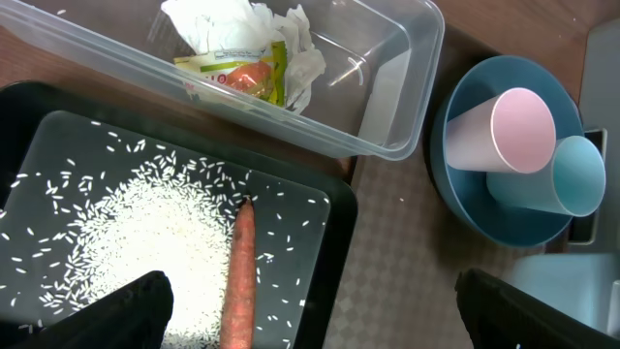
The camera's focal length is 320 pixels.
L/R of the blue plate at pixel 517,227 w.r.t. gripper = right
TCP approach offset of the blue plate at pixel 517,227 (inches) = 8.4
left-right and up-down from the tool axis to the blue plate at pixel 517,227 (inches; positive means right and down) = [8.9, 5.1]
